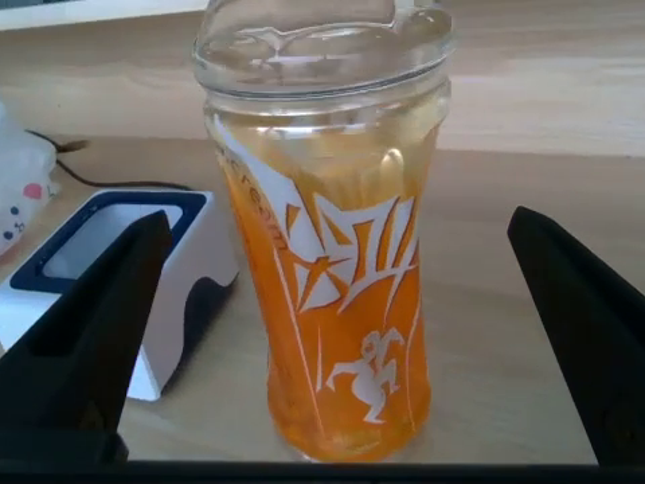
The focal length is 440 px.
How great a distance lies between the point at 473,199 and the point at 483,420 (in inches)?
7.93

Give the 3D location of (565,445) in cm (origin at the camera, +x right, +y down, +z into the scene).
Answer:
(11.0, 9.2, 20.1)

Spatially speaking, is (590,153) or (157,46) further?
(157,46)

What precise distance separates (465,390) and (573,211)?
0.623 ft

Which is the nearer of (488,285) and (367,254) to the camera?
(367,254)

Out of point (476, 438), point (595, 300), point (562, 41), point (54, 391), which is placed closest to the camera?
point (54, 391)

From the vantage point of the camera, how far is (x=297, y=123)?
4.06 inches

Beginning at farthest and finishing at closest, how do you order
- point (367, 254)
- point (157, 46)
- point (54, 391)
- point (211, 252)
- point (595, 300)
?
point (157, 46), point (211, 252), point (367, 254), point (595, 300), point (54, 391)

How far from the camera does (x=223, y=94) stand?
0.350ft

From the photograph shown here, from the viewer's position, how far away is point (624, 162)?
15.26 inches

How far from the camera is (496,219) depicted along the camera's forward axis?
0.342 metres

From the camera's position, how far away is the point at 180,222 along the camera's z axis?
257 mm

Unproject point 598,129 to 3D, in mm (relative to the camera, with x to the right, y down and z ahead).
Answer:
(245, -100, 393)

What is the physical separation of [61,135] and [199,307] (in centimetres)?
54.9

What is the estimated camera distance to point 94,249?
0.849 ft

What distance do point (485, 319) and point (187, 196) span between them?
199mm

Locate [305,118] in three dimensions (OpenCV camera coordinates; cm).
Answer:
(-0.4, -2.9, 10.3)

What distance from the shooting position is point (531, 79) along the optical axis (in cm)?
39.2

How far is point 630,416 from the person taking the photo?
7.9cm

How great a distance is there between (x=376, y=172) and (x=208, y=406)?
190 millimetres

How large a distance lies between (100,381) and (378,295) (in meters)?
0.078

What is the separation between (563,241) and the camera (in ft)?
0.345
